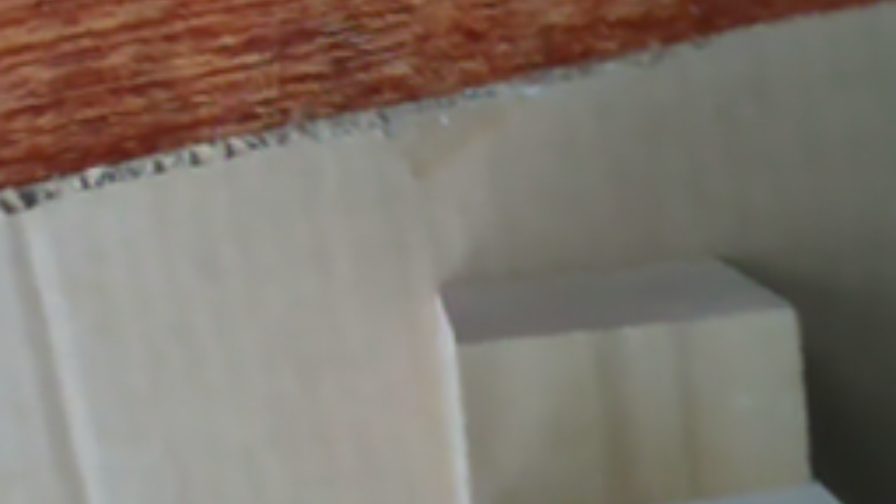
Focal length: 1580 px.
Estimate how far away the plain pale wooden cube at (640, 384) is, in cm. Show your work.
Actual span ~ 5.8 cm
Endpoints: (461, 409), (801, 362)
Span in pixels = sqrt((801 - 461)**2 + (409 - 362)**2) = 343 px
Depth = focal length * actual span / span in pixels = 1580 * 5.8 / 343 = 26.7 cm
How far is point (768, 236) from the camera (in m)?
0.330
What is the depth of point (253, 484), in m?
0.340
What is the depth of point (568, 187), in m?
0.330
